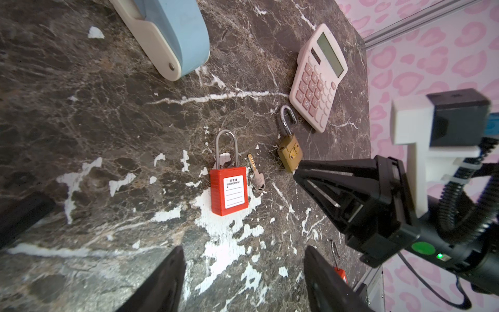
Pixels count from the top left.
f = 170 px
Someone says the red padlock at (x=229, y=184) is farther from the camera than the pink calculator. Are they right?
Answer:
no
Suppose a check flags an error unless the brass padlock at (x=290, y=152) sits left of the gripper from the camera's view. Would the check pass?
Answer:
no
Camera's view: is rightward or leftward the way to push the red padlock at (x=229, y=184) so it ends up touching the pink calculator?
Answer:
rightward
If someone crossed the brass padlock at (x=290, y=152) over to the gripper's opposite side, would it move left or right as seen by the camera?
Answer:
left
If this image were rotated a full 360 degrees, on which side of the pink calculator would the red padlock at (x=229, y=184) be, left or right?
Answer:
left
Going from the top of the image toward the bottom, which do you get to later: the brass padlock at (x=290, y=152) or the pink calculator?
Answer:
the brass padlock
